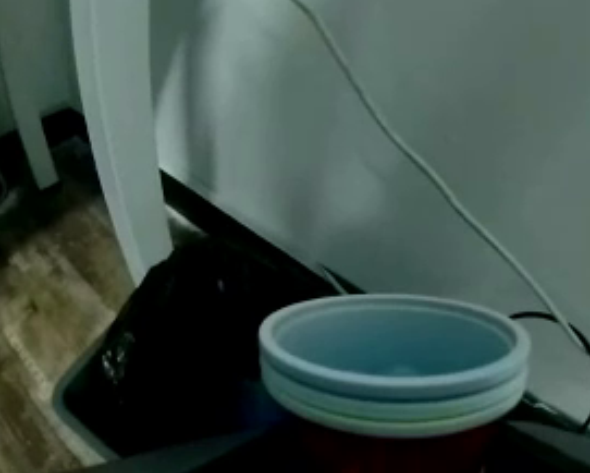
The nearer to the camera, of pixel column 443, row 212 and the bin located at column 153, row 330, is the bin located at column 153, row 330.
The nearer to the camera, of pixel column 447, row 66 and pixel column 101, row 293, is pixel column 447, row 66.
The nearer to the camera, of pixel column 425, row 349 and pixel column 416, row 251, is pixel column 425, row 349.
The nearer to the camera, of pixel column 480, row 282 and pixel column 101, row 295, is pixel column 480, row 282.
